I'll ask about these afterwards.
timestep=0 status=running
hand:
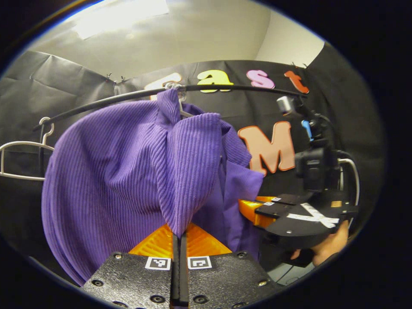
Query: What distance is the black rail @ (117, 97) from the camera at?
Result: 8.8 inches
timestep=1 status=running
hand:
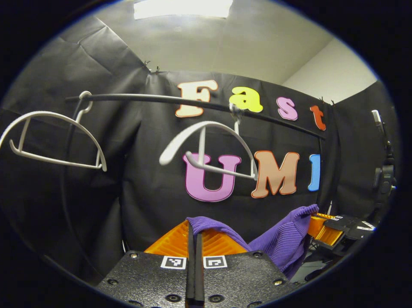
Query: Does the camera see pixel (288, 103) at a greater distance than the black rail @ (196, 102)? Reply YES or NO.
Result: YES
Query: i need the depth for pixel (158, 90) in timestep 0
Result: 9.8 inches
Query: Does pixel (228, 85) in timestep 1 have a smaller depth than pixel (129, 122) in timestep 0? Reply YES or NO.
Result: NO
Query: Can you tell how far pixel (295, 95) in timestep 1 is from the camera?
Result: 36.8 inches
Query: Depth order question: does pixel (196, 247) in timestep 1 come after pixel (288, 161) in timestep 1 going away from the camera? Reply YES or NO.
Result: NO
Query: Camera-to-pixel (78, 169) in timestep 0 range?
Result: 3.6 inches
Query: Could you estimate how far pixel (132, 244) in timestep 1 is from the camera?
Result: 21.1 inches
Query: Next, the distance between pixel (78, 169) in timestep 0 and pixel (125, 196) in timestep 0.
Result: 2.4 inches
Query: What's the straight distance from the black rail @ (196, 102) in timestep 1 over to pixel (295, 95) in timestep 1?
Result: 45.5 inches
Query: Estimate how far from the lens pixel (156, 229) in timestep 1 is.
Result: 23.0 inches
